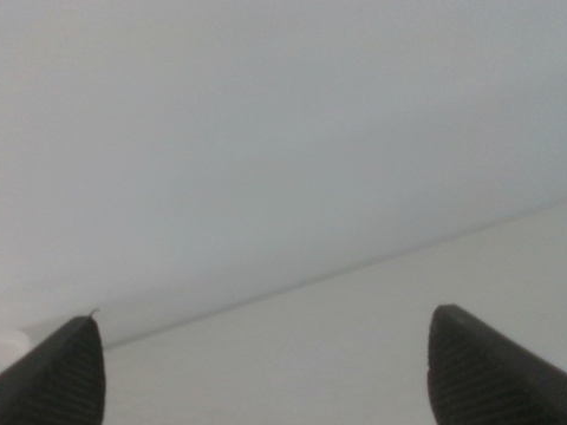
> What's the camera's distance to the spot at pixel column 490, row 32?
A. 8.8 in
B. 13.6 in
C. 21.1 in
C
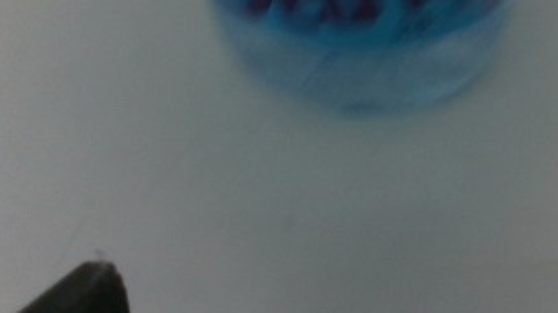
> What's the camera's distance to the spot at pixel column 25, row 186?
A. 3.7 in
B. 7.2 in
B
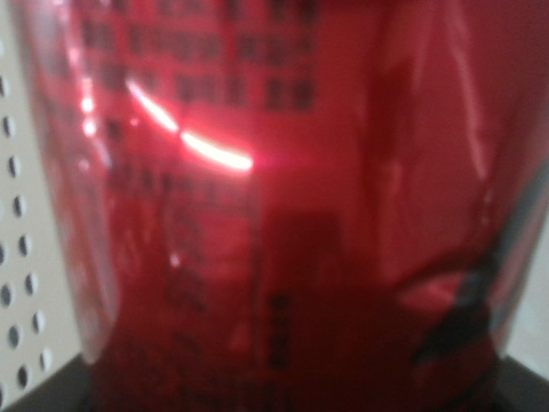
> What's the camera's distance to the spot at pixel column 454, row 248?
A. 5.5 in
B. 9.2 in
B
